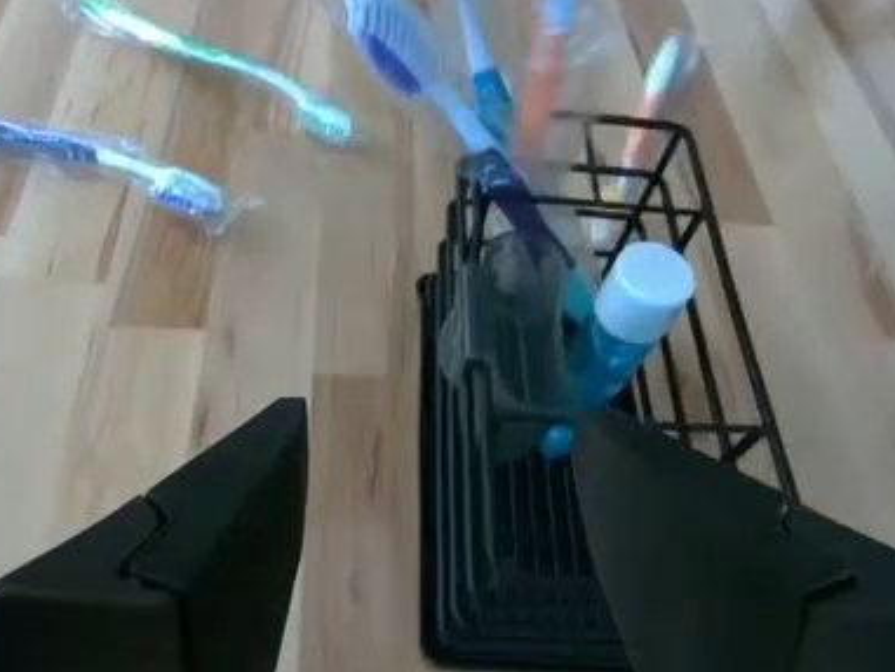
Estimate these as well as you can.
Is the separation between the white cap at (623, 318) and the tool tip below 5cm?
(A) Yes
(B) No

B

